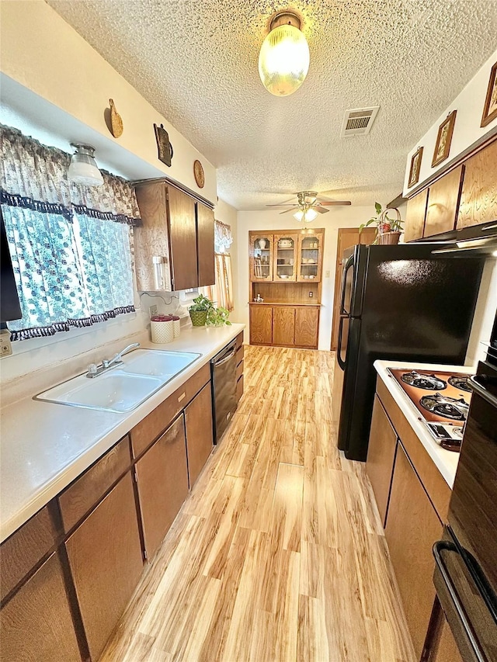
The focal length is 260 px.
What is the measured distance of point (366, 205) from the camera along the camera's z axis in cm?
425

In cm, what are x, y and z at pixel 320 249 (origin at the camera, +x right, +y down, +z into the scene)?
(126, -143, 457)

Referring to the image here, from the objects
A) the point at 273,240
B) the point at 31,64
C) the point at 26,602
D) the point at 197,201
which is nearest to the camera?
the point at 26,602

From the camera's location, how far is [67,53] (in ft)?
3.47

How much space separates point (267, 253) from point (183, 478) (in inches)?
159

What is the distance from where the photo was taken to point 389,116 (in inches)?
66.3

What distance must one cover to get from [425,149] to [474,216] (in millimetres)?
1068

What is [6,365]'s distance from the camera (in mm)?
1175

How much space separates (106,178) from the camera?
160 cm

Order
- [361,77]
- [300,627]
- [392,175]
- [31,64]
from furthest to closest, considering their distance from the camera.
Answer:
[392,175], [361,77], [300,627], [31,64]

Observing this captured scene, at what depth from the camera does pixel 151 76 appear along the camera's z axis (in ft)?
4.40

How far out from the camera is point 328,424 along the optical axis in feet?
8.52

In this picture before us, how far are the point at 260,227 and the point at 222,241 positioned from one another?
51.1 inches

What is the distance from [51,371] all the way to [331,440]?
2.17 meters

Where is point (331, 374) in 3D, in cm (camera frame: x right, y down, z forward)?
(121, 64, 382)

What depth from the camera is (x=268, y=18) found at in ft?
3.44

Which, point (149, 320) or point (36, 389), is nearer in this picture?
point (36, 389)

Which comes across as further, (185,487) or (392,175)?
(392,175)

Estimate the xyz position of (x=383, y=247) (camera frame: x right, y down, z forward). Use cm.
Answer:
(89, -56, 174)

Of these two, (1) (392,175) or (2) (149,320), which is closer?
(2) (149,320)

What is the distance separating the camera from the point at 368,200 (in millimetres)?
3916

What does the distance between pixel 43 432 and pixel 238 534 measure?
1.19 m

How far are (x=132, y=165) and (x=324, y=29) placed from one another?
1.17 m
